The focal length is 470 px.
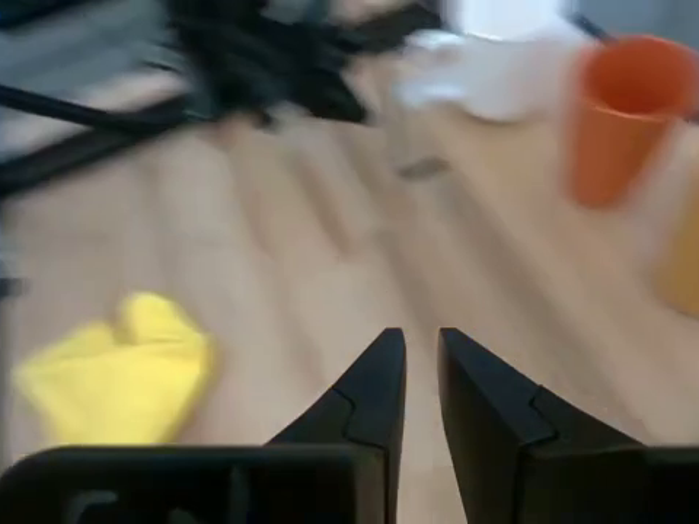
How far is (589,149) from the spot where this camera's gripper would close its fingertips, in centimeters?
25.9

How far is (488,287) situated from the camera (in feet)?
1.67

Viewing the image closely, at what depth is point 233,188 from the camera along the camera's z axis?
0.64 meters

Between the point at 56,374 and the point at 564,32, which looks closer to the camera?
the point at 564,32

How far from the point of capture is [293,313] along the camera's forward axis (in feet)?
1.74

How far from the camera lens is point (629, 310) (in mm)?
319

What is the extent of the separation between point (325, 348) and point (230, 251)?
0.18 m

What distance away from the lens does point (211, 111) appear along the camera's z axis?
70.5 cm

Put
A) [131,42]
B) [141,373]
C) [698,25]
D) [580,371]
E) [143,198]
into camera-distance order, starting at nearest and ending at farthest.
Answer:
[580,371] → [141,373] → [143,198] → [131,42] → [698,25]

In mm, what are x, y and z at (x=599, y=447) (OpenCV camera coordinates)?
(31, 23, 55)

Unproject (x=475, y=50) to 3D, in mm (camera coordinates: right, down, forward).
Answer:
(97, -162, 355)

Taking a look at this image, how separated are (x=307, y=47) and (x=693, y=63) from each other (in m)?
0.38

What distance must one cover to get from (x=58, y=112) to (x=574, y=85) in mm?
635

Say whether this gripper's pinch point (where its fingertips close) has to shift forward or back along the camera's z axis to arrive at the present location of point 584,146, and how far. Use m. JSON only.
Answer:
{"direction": "forward", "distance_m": 0.196}

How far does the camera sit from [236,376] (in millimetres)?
504

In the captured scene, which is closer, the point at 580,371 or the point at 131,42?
the point at 580,371

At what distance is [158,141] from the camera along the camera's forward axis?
712 mm

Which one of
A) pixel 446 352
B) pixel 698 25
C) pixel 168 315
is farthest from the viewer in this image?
pixel 698 25

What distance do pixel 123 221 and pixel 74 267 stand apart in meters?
0.08

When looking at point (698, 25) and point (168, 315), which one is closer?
point (168, 315)

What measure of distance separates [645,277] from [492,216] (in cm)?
12.1

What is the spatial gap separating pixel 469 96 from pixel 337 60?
0.21m

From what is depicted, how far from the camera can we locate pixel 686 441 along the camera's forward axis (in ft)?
0.90

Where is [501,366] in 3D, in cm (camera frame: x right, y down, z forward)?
(2.7, 1.8, 8.2)

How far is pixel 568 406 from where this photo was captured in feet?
0.22

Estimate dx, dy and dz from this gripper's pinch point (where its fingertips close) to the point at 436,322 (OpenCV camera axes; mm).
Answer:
(75, 45, 389)

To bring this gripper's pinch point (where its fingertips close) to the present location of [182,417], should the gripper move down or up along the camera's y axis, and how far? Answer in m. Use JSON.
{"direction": "down", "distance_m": 0.138}
